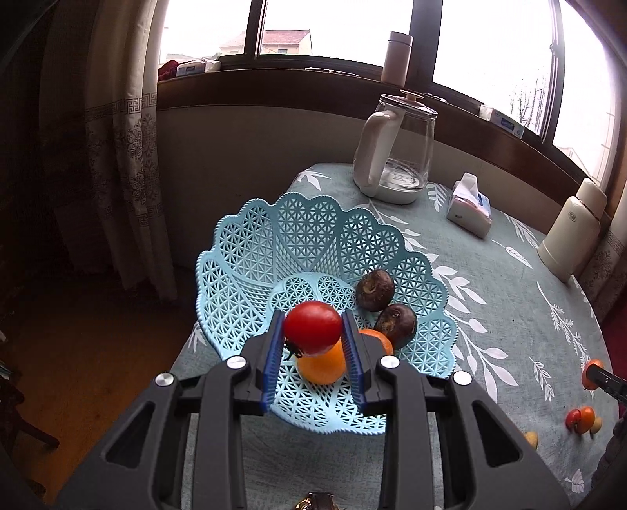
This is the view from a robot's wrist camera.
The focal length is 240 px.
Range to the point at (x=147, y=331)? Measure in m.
0.855 metres
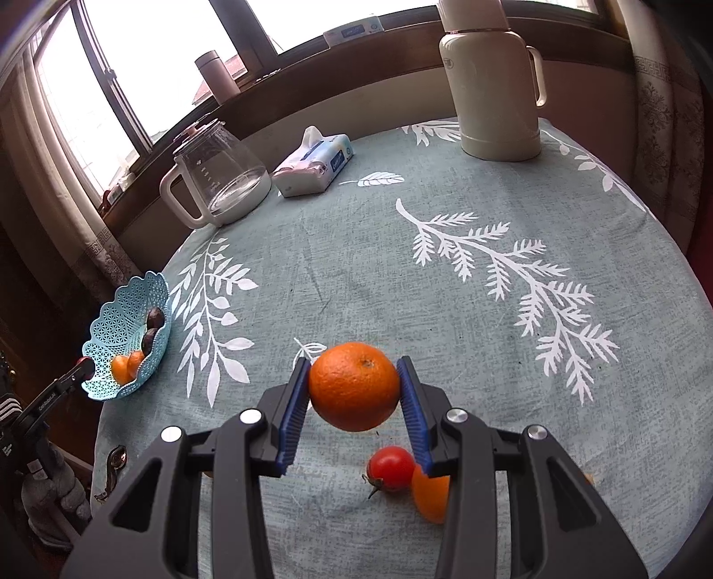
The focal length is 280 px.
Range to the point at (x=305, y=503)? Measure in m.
0.135 metres
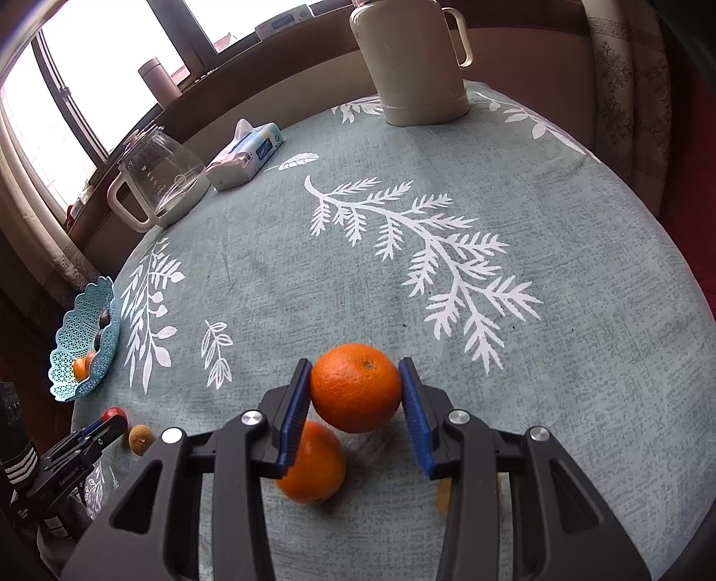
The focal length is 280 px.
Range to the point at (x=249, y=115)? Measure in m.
0.509 metres
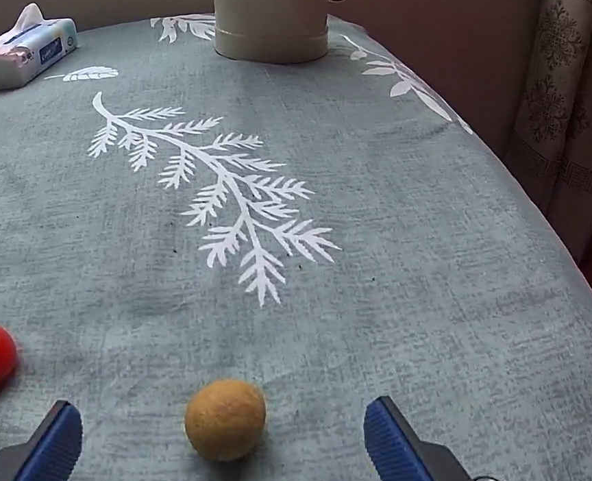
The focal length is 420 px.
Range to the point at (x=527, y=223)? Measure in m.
0.223 metres
